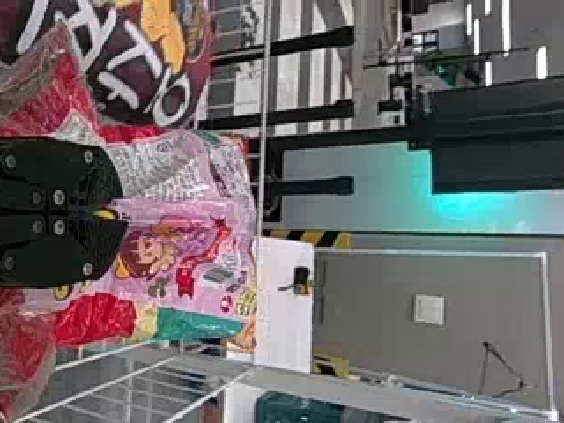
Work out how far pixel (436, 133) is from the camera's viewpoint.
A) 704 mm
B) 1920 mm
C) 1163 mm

C

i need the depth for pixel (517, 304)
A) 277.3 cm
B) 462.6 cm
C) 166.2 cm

C

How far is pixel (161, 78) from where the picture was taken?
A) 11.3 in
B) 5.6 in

A

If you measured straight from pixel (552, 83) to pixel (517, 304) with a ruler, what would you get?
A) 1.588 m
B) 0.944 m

B

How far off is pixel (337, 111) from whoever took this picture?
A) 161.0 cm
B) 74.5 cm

A

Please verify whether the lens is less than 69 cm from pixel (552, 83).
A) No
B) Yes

A

